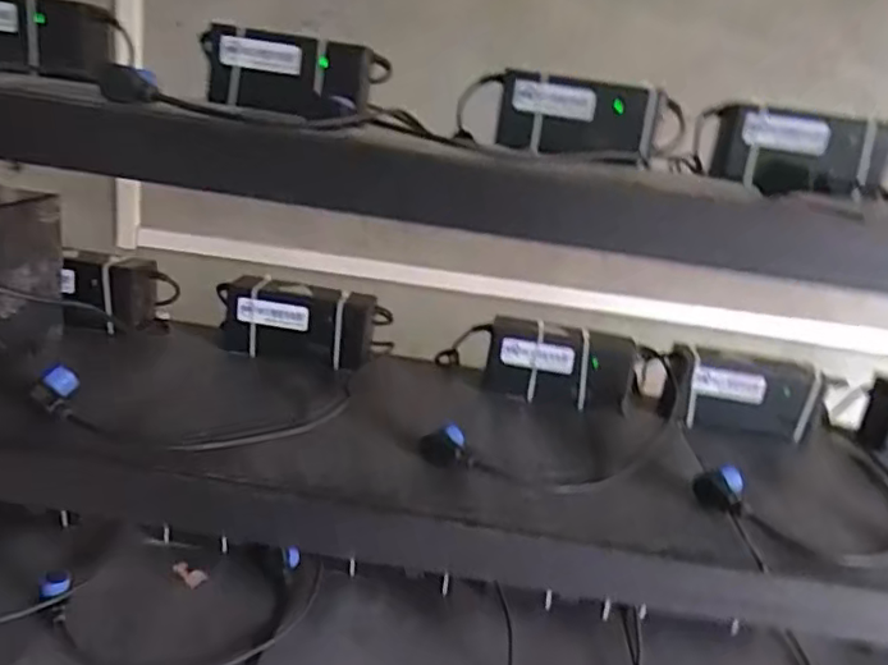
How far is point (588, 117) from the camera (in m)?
0.784
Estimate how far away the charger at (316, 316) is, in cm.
92.6
